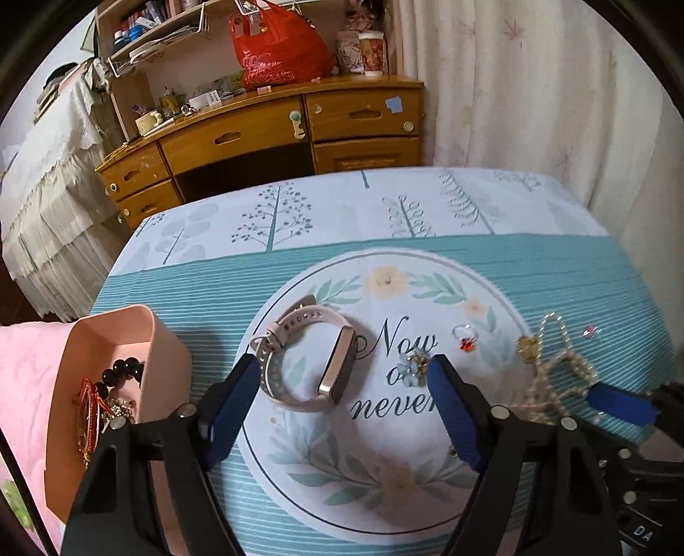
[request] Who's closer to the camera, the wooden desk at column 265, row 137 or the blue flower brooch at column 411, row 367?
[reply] The blue flower brooch
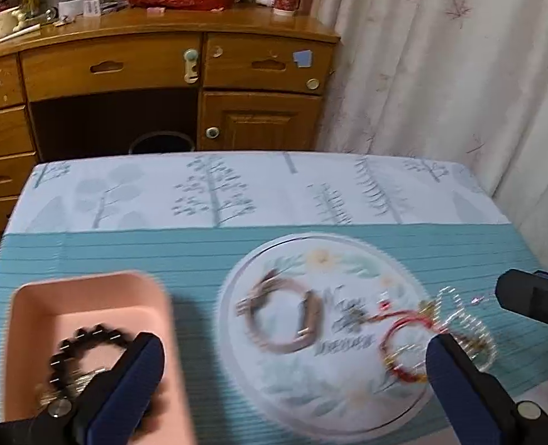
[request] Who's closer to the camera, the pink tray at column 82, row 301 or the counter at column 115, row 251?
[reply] The pink tray
